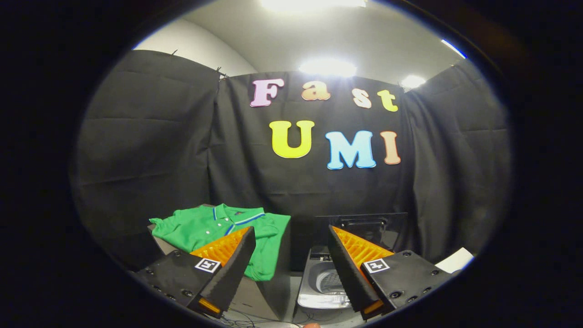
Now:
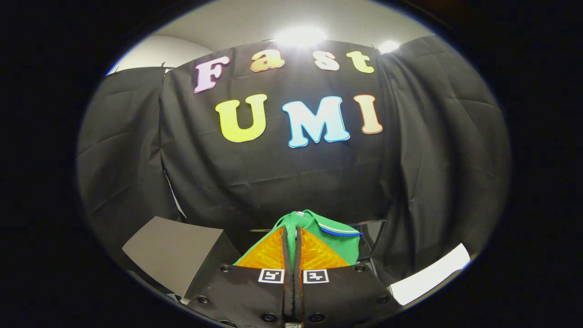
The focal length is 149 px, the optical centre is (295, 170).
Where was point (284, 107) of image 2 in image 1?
[327, 135]
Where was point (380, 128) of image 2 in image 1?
[398, 160]
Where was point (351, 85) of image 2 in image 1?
[379, 122]
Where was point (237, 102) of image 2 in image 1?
[289, 123]
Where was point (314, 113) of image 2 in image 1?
[350, 143]
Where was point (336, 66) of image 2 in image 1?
[369, 104]
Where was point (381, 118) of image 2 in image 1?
[400, 151]
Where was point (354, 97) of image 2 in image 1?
[381, 133]
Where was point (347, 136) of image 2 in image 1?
[373, 164]
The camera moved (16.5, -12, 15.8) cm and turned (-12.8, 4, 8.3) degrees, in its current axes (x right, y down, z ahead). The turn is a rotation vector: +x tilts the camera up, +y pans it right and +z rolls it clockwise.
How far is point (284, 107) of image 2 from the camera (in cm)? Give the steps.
In image 1: (327, 135)
Lens distortion: too large to triangulate
Estimated depth ≈ 78.4 cm
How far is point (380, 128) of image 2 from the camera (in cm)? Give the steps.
In image 1: (398, 160)
Lens distortion: too large to triangulate
Estimated depth ≈ 82.5 cm
